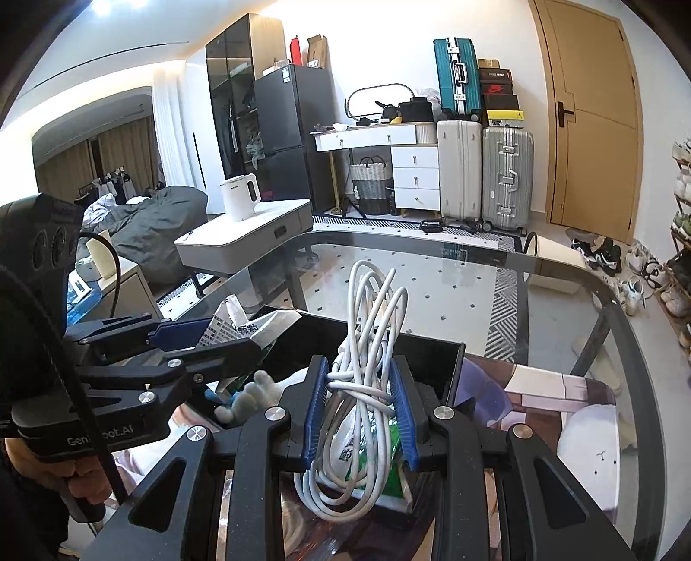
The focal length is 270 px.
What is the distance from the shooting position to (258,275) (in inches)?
18.63

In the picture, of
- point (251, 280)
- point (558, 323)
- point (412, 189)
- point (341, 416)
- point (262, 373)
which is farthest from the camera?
point (412, 189)

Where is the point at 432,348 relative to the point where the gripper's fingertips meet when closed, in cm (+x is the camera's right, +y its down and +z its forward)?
(5.1, -0.2, 5.1)

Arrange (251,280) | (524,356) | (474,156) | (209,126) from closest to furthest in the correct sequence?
(524,356) → (251,280) → (474,156) → (209,126)

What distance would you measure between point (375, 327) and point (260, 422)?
6.4cm

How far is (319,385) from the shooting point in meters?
0.099

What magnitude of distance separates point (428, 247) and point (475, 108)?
1.489 meters

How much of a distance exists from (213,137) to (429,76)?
2359mm

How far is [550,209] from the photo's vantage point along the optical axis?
5.499 ft

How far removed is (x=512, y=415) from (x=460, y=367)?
0.097 metres

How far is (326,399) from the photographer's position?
0.110 m

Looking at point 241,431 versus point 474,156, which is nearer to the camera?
point 241,431

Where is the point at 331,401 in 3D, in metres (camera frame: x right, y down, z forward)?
(-0.011, 0.044, 0.108)

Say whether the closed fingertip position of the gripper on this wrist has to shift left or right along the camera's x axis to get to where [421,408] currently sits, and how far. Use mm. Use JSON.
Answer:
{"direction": "right", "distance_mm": 20}

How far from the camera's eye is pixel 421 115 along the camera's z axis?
146.8 centimetres

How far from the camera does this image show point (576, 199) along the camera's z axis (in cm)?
149.3

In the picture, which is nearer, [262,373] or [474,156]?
[262,373]

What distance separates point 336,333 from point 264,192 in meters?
2.602

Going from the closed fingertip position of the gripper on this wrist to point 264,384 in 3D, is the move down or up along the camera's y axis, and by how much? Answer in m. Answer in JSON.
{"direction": "down", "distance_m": 0.023}

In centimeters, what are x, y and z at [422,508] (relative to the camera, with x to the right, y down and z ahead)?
(2.9, 9.6, 9.1)

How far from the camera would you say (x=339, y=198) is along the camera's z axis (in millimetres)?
2303

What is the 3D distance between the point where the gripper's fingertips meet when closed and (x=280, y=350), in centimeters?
14.3

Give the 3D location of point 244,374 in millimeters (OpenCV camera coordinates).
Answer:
(-61, 40, 129)

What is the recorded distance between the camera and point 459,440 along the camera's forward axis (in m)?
0.065

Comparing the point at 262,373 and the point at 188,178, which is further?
the point at 188,178

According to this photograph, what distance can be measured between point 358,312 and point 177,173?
377.1 centimetres

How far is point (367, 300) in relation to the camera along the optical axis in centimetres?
12.6
